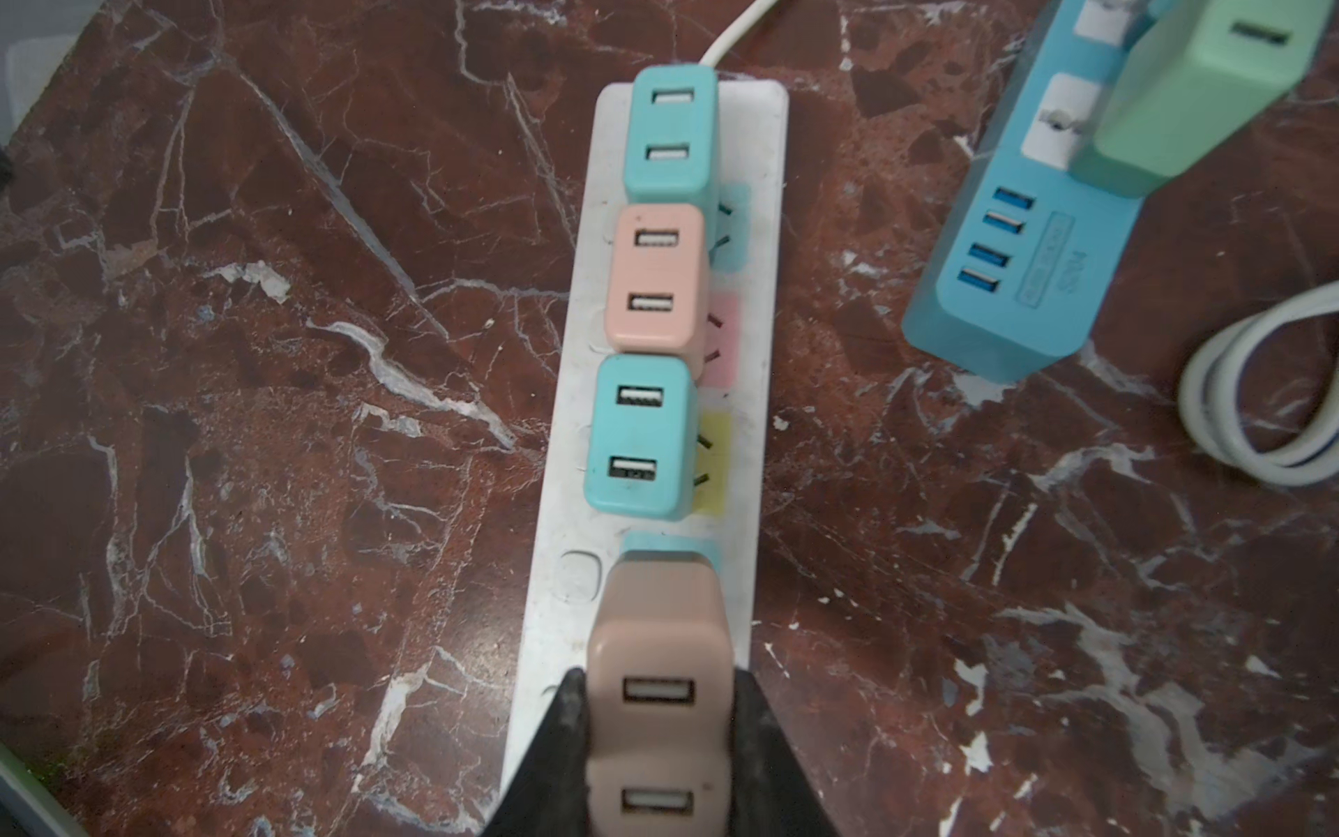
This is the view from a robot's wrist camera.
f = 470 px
Q1. Planning a pinch grasp: is the pink-beige plug at (657, 271) narrower than the 2 inches finger gap? Write 1 for yes and 0 for no.
A1. 1

Q2. Depth estimate for the white power strip at (583, 538), please. [inches] Roughly is fine.
A2. 7

Q3. Please tell me the depth of the pink-beige plug at (657, 271) as seen from the camera. [inches] Roughly is fine.
A3. 5

